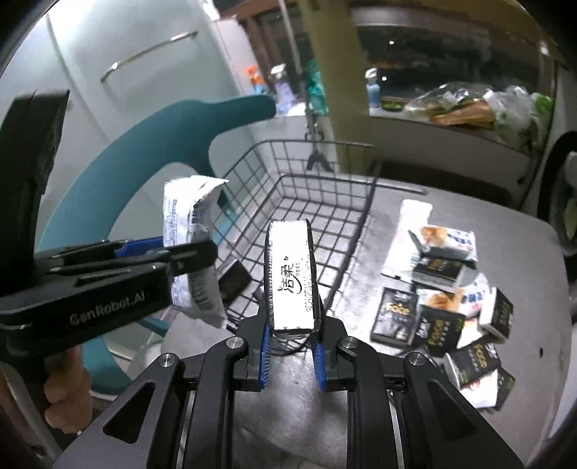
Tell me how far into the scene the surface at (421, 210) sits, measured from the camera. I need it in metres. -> Estimated at 0.314 m.
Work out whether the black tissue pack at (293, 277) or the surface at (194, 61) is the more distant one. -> Probably the surface at (194, 61).
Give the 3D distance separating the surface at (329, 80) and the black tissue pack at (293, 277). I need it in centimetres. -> Around 48.0 cm.
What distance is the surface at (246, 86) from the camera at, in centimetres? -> Approximately 89.9 cm.
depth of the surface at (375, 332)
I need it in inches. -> Maybe 8.8 in.
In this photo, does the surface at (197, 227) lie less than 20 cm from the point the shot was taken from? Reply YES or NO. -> YES
